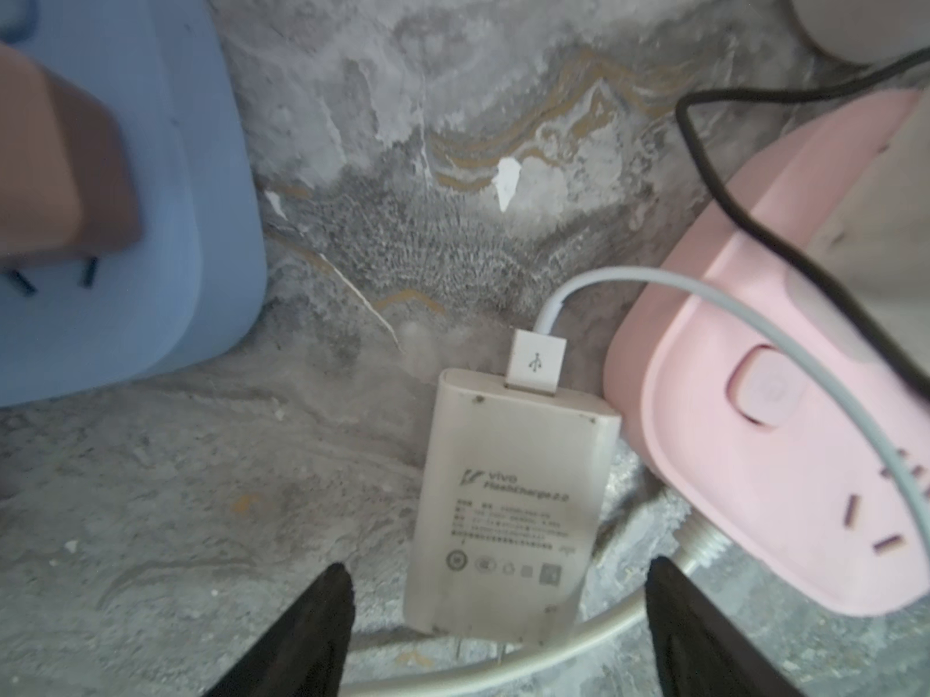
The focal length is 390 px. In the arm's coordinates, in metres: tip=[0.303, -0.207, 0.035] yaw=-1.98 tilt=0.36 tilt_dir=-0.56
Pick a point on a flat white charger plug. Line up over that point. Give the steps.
Flat white charger plug: at (512, 507)
Spot straight below the gripper: (495, 579)
Error right in the picture: about 0.004 m
Error up in the picture: about 0.018 m
Picture right, in the arm's axes = (cos(yaw), sin(yaw)) = (cos(-1.98), sin(-1.98)) = (-0.398, -0.917)
Picture up, in the arm's axes = (-sin(yaw), cos(yaw)) = (0.917, -0.398)
Move = error right * picture right + error up * picture up = 0.004 * (-0.398, -0.917) + 0.018 * (0.917, -0.398) = (0.015, -0.011) m
Goal = tip + move = (0.303, -0.207) + (0.015, -0.011) = (0.318, -0.218) m
Length of the move = sqrt(0.015^2 + (-0.011)^2) = 0.019 m
Lined up already (within 0.02 m)? 0.019 < 0.02, so yes
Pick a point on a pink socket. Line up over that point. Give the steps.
Pink socket: at (797, 457)
Spot straight below the gripper: (495, 579)
Error right in the picture: about 0.070 m
Error up in the picture: about 0.029 m
Picture right, in the arm's axes = (cos(yaw), sin(yaw)) = (cos(-1.98), sin(-1.98)) = (-0.398, -0.917)
Picture up, in the arm's axes = (-sin(yaw), cos(yaw)) = (0.917, -0.398)
Move = error right * picture right + error up * picture up = 0.070 * (-0.398, -0.917) + 0.029 * (0.917, -0.398) = (-0.001, -0.076) m
Goal = tip + move = (0.303, -0.207) + (-0.001, -0.076) = (0.302, -0.283) m
Length of the move = sqrt((-0.001)^2 + (-0.076)^2) = 0.076 m
Lined up already (within 0.02 m)? 0.076 >= 0.02, so no
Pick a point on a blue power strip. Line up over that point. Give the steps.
Blue power strip: at (167, 297)
Spot straight below the gripper: (495, 579)
Error right in the picture: about -0.066 m
Error up in the picture: about 0.064 m
Picture right, in the arm's axes = (cos(yaw), sin(yaw)) = (cos(-1.98), sin(-1.98)) = (-0.398, -0.917)
Picture up, in the arm's axes = (-sin(yaw), cos(yaw)) = (0.917, -0.398)
Move = error right * picture right + error up * picture up = -0.066 * (-0.398, -0.917) + 0.064 * (0.917, -0.398) = (0.085, 0.035) m
Goal = tip + move = (0.303, -0.207) + (0.085, 0.035) = (0.388, -0.172) m
Length of the move = sqrt(0.085^2 + 0.035^2) = 0.092 m
Lined up already (within 0.02 m)? 0.092 >= 0.02, so no
